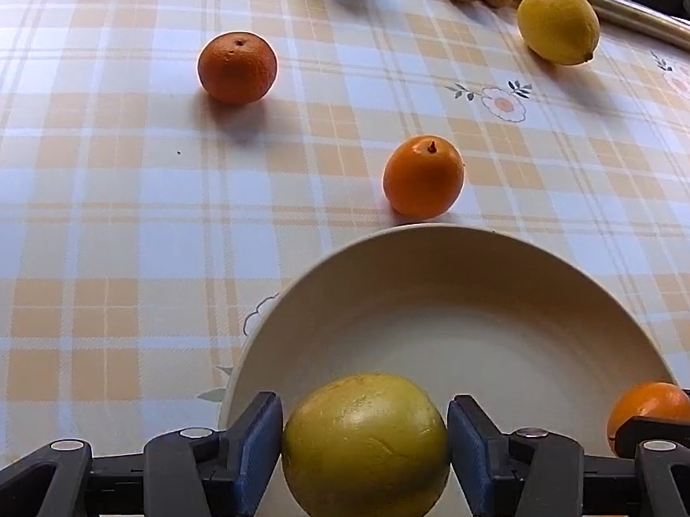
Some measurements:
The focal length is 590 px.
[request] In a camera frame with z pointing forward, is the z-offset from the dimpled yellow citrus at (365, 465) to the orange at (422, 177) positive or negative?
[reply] positive
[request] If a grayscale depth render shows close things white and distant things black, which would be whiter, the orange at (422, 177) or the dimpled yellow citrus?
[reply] the dimpled yellow citrus
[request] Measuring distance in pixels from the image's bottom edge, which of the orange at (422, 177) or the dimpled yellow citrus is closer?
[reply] the dimpled yellow citrus
